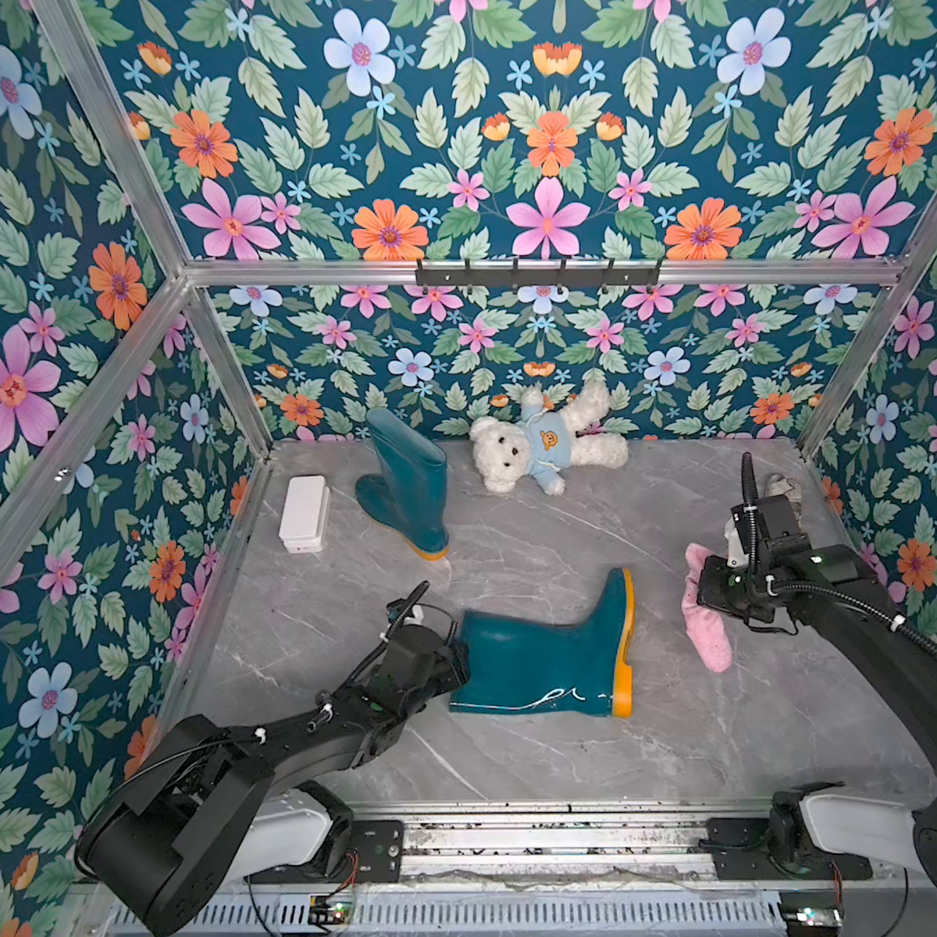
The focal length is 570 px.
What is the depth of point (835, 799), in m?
0.614
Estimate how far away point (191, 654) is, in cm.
98.2
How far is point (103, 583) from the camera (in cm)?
80.2
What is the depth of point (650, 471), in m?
1.178
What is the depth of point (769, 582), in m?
0.590
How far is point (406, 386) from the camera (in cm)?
114.8
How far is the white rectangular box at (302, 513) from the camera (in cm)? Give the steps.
Actual span ≈ 16.1 cm
Opposite edges: (302, 472), (302, 554)
Span in pixels = 554 - 472 = 82 px
Distance from the camera = focal length · actual span / span in pixels = 570 · 16.1 / 82 = 111.9 cm
